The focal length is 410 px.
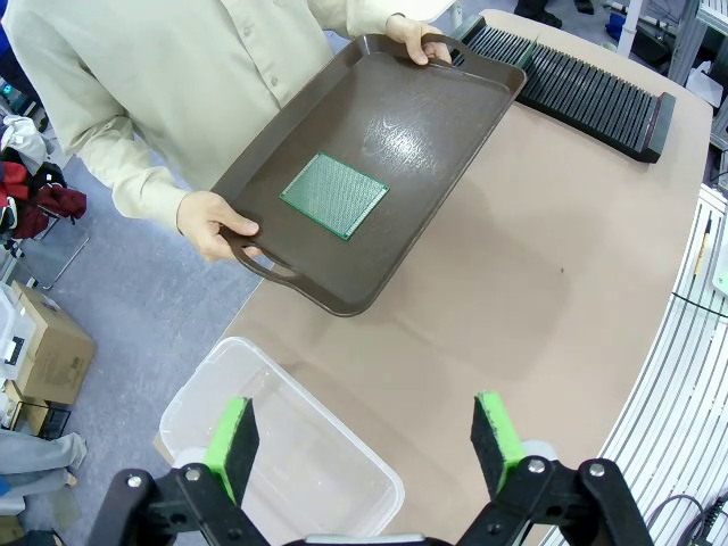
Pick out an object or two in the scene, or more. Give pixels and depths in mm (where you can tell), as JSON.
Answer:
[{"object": "dark handled tray", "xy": [444, 135], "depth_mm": 493}, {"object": "clear box", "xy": [274, 445]}, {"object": "black rack", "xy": [569, 81], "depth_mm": 674}]

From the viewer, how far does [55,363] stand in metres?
1.475

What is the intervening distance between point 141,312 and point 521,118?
174.9 centimetres

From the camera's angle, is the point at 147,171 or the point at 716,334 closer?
the point at 147,171

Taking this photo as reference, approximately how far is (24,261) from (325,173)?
9.159 ft

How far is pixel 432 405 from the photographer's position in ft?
1.821

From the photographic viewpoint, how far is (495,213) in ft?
2.077

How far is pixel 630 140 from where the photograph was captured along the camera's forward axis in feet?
1.981

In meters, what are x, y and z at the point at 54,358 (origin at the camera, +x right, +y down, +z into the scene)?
(-1.410, 0.364, 1.465)

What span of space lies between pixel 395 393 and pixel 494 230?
0.960 ft

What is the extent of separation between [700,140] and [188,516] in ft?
3.082

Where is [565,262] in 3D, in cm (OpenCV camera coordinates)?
(31.0, -2.6, 58.2)

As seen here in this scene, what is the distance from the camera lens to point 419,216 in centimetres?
46.4

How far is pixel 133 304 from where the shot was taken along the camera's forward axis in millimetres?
1752

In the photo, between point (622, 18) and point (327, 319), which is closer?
point (327, 319)

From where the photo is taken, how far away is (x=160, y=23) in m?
0.397

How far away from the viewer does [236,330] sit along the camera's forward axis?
2.166 feet

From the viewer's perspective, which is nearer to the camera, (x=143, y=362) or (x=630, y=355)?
(x=630, y=355)
